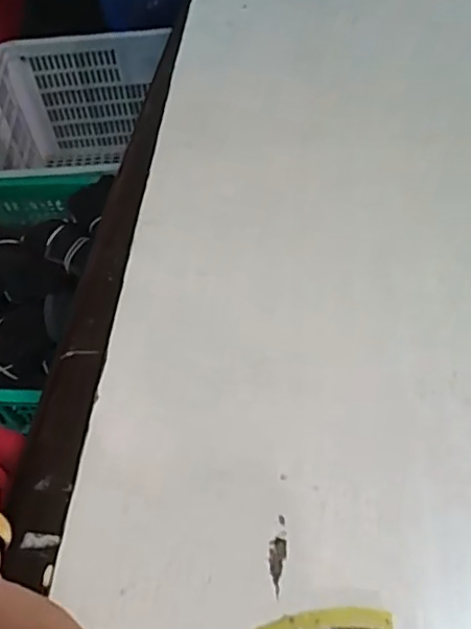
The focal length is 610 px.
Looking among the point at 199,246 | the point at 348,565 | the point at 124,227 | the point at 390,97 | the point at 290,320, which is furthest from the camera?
the point at 124,227

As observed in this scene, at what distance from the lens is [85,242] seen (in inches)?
39.44

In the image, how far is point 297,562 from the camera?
0.784 feet

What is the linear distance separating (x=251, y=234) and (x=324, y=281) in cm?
4.9

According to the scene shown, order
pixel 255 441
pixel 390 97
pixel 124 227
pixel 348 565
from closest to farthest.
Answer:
pixel 348 565
pixel 255 441
pixel 390 97
pixel 124 227

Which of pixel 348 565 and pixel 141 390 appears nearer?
pixel 348 565

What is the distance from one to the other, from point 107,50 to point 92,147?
0.265 meters

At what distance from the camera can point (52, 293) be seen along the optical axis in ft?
3.098

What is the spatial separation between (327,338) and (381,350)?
26 millimetres

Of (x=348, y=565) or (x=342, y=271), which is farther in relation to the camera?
(x=342, y=271)

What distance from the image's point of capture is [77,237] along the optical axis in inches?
40.12

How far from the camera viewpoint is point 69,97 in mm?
1429

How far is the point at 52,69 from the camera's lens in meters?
1.367

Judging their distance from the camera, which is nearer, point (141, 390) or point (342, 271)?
point (141, 390)

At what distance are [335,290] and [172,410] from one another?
0.342ft

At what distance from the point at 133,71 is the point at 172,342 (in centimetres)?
124.7

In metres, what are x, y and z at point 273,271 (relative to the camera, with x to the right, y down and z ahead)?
(0.020, -0.023, 0.322)

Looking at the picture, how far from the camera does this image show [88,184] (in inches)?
40.46

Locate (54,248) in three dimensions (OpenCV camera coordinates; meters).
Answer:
(-0.309, -0.114, 1.038)

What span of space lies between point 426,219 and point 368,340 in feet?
0.280

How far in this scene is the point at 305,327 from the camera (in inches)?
11.83

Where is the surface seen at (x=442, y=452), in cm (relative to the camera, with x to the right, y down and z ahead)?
(8.7, 5.8, 26.0)

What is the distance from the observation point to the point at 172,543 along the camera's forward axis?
24.6cm
